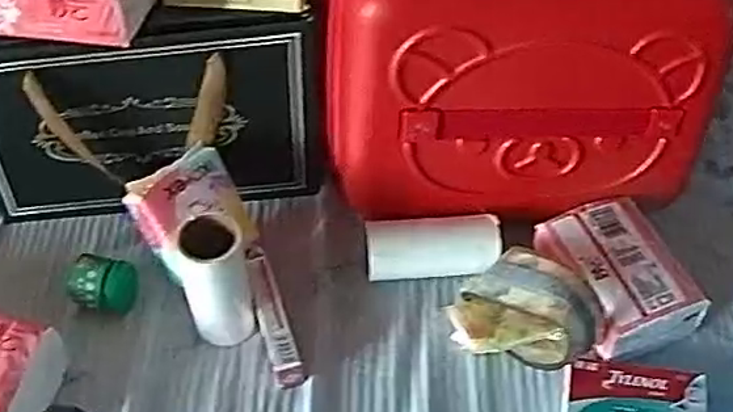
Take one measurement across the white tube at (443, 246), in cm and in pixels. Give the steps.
Actual size ~ 10.1 cm
Edge pixels: (367, 252), (501, 243)
Size in pixels = sqrt((501 - 367)**2 + (252 - 243)**2) = 134 px
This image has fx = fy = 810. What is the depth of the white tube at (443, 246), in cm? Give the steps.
Depth = focal length * actual size / size in pixels = 810 * 10.1 / 134 = 61.1 cm
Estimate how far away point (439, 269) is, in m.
0.611
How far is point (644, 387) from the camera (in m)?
0.552
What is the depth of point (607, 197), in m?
0.636
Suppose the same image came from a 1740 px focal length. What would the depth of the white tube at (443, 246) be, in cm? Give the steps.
Depth = focal length * actual size / size in pixels = 1740 * 10.1 / 134 = 131.1 cm
